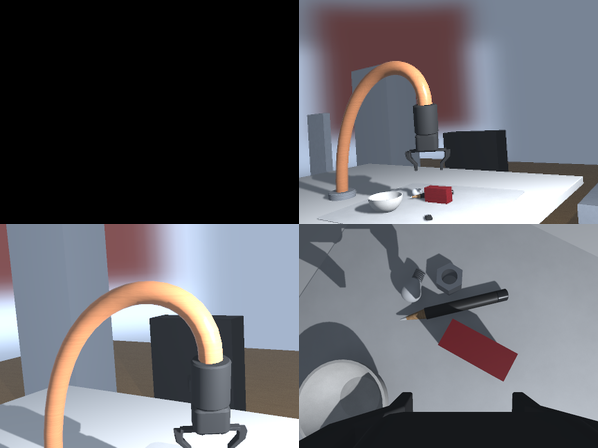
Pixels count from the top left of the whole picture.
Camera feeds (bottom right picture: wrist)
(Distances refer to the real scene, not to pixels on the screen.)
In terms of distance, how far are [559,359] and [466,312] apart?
0.436 feet

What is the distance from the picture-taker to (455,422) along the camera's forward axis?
0.122 feet

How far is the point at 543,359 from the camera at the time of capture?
20.9 centimetres

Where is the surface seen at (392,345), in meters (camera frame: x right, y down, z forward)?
(-0.074, 0.013, 0.219)

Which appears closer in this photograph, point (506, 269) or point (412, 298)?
point (412, 298)

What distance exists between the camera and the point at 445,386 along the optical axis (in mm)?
210

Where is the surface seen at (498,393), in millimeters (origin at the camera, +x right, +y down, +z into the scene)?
(62, 73, 207)

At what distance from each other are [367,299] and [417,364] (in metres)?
0.11

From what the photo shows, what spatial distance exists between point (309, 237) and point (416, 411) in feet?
0.95

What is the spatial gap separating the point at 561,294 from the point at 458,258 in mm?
145

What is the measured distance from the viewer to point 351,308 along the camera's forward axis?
226 millimetres

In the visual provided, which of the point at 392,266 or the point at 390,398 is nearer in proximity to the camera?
the point at 390,398

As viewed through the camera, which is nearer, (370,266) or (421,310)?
(421,310)

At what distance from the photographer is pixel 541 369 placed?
8.19 inches

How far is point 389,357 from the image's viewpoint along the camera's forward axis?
0.22 meters

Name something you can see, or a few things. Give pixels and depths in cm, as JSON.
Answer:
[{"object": "bulb", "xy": [412, 287], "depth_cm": 20.1}, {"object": "bowl", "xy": [337, 395], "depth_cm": 20.8}, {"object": "marker", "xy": [459, 305], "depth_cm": 20.6}, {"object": "block", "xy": [477, 349], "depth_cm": 17.2}, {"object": "nut", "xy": [446, 272], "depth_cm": 21.8}]

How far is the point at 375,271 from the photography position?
9.11 inches

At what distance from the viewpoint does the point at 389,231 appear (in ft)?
0.78
